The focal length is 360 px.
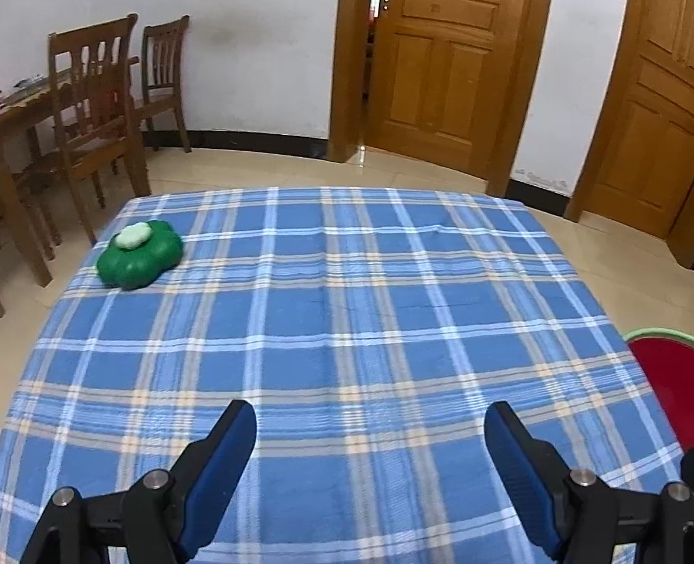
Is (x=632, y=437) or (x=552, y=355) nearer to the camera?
(x=632, y=437)

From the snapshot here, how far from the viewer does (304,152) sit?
1.99 meters

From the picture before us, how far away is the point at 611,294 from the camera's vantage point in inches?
47.69

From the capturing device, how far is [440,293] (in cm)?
31.4

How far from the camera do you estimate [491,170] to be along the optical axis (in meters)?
1.72

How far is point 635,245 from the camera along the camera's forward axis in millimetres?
1564

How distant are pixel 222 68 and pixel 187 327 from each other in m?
2.08

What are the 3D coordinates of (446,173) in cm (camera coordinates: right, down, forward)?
(55.9, -63.0, 194.5)

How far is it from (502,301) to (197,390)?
0.27 meters

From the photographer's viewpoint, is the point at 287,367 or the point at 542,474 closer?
the point at 542,474

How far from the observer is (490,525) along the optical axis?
0.527 feet

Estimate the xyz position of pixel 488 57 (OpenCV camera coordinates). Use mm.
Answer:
(704, -1196, 1514)

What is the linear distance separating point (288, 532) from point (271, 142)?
2130 mm

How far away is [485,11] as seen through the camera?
1.37 meters

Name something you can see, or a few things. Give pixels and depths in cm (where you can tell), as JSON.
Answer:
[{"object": "dining table", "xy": [2, 125]}, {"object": "blue plaid table", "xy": [378, 303], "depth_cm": 30.2}]

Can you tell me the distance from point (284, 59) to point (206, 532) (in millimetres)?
2068

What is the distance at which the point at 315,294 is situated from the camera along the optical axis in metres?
0.31

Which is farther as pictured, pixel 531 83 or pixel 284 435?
pixel 531 83
